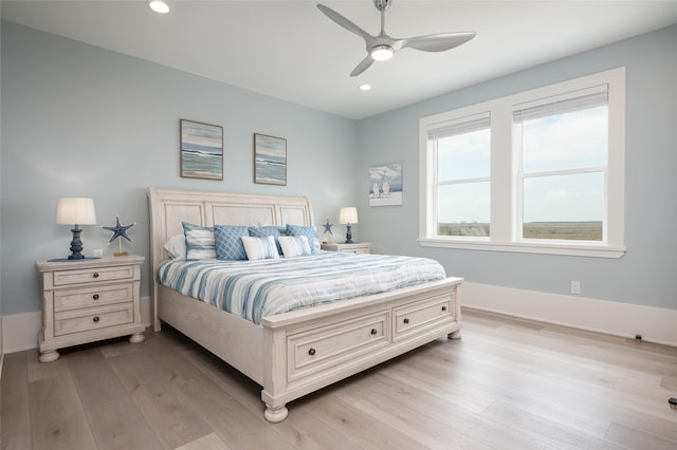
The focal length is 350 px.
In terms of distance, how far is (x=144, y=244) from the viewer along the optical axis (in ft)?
11.7

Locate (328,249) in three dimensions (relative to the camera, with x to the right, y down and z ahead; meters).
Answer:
(-0.14, 0.35, 4.84)

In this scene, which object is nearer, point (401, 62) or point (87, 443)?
point (87, 443)

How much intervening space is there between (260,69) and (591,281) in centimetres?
400

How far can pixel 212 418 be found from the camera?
73.4 inches

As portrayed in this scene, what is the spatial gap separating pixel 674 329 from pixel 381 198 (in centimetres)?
347

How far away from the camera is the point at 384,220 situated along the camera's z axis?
17.3 ft

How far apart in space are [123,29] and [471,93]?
3.68 m

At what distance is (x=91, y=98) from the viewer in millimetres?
3264

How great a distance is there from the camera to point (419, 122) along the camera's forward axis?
15.7 ft

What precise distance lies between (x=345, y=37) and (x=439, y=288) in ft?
7.72

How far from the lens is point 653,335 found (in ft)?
9.90

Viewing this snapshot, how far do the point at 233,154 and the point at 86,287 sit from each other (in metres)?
2.12

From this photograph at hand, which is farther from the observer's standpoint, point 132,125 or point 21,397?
point 132,125

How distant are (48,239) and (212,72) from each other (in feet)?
7.52

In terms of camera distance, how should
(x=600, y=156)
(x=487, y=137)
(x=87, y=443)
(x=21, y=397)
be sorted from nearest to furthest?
(x=87, y=443) < (x=21, y=397) < (x=600, y=156) < (x=487, y=137)

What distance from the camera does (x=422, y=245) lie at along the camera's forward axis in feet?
15.6

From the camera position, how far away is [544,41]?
316 cm

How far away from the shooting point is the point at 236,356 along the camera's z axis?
2.22 meters

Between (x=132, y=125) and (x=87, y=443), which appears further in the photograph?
(x=132, y=125)

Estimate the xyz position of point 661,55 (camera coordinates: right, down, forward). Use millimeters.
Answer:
(2775, -1458, 2980)

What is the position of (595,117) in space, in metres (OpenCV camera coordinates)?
(2.53, -1.06, 3.43)

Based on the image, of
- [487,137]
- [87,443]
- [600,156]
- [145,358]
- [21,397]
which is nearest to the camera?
[87,443]
